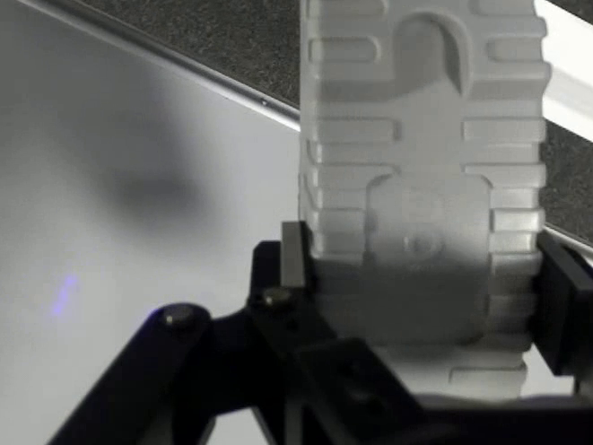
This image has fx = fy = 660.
### I'd like the distance from the camera to the spot at [103, 258].
462 millimeters

### Find which of the spot at [318, 219] and the spot at [139, 339] lies farther from the camera.
the spot at [318, 219]

### What's the camera depth reading for the gray eraser at [427, 134]?
144 millimeters

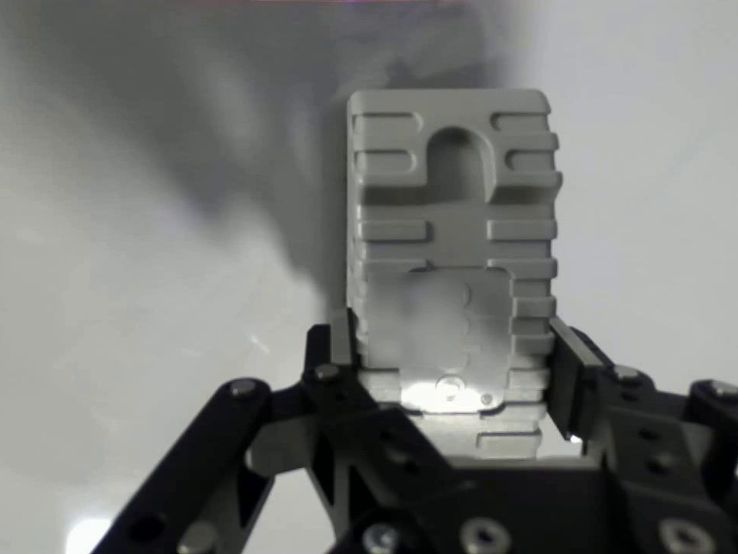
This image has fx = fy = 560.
### I'd like the distance from the camera to the grey ribbed eraser at [460, 230].
148 millimeters

### Find which of the spot at [158, 278] and the spot at [472, 415] lies farther from the camera.
the spot at [158, 278]

### What's the camera depth reading for the spot at [660, 230]?
213 millimeters

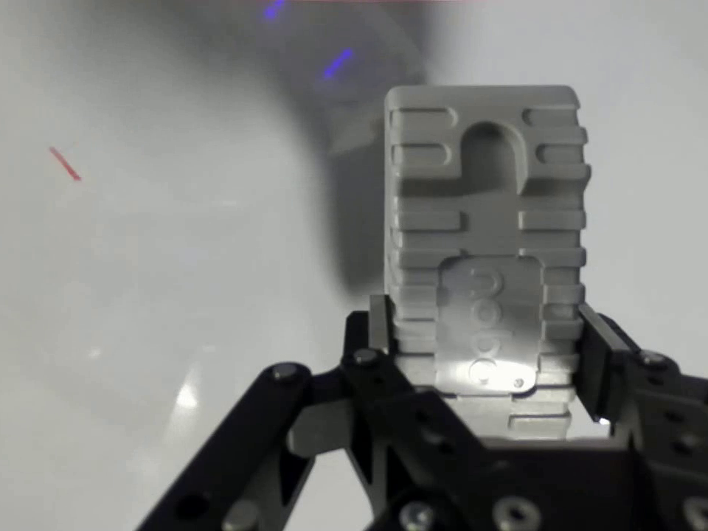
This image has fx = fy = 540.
### I'd like the distance from the camera to the spot at [487, 414].
151 millimeters

### Find which of the grey block-shaped board eraser at [489, 214] and the spot at [602, 110] lies farther from the camera.
the spot at [602, 110]

### What's the camera depth reading for the spot at [376, 353]?
125 millimeters

